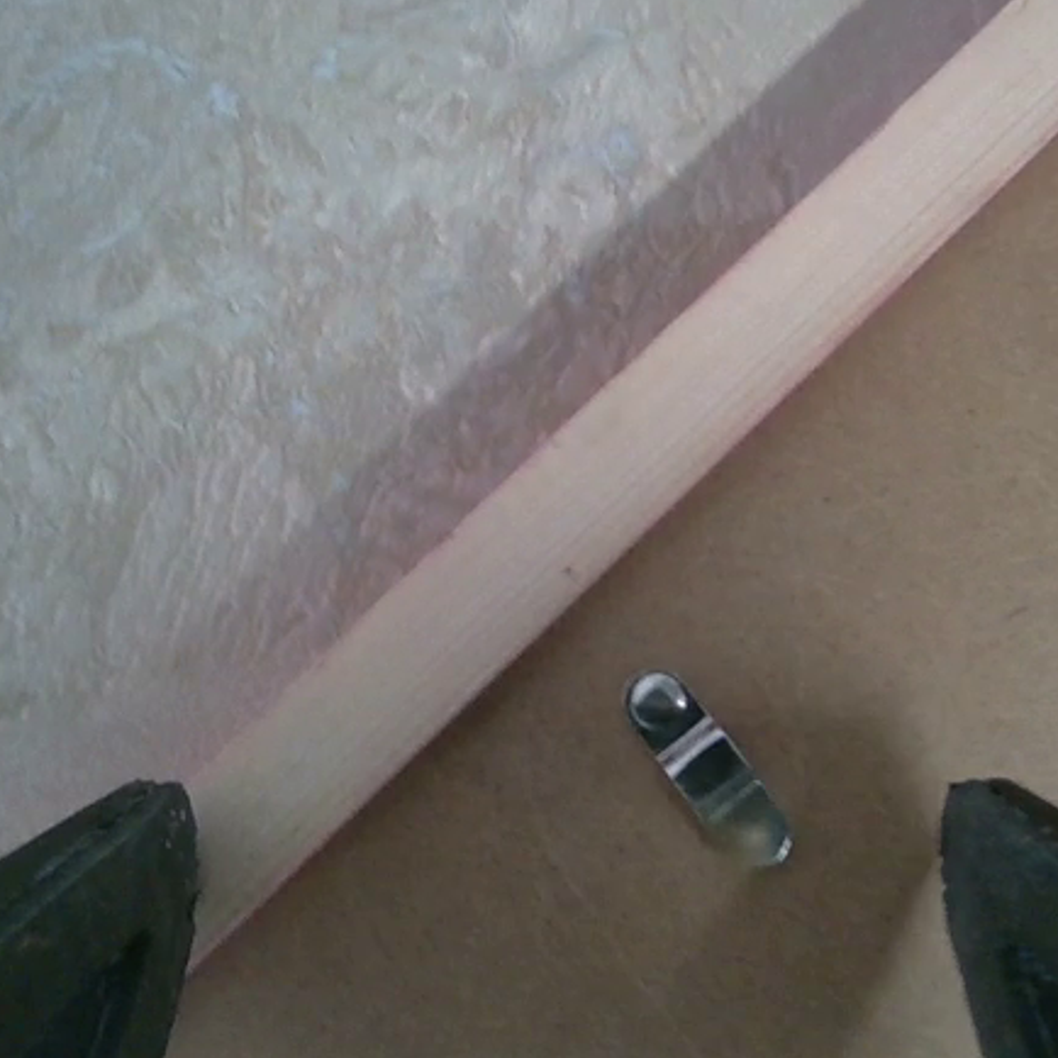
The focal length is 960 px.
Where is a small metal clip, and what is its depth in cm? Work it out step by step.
Location: (693, 752)
Edges: (643, 676), (773, 865)
Size in pixels = sqrt((773 - 643)^2 + (865 - 676)^2) = 229 px
Real size ≈ 2.6 cm
Depth = focal length * real size / size in pixels = 960 * 2.6 / 229 = 10.9 cm
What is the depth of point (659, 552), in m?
0.116
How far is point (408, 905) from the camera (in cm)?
11.2
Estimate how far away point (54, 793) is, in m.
0.119
